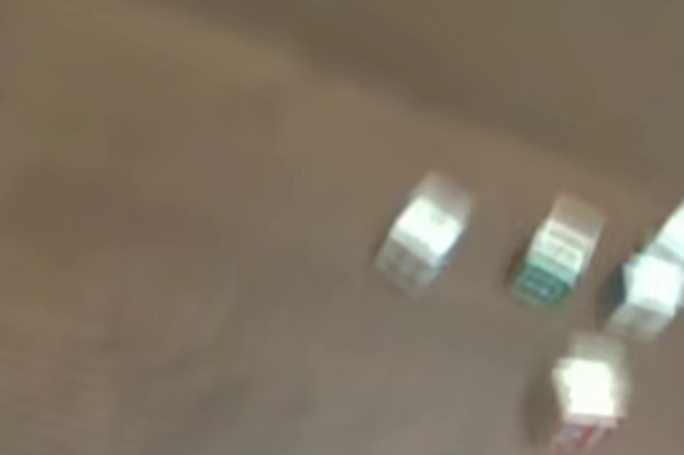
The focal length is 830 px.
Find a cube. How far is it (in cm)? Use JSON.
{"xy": [430, 222], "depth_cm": 44.5}
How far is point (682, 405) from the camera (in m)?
0.451
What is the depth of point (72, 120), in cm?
46.3
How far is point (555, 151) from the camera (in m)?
0.575
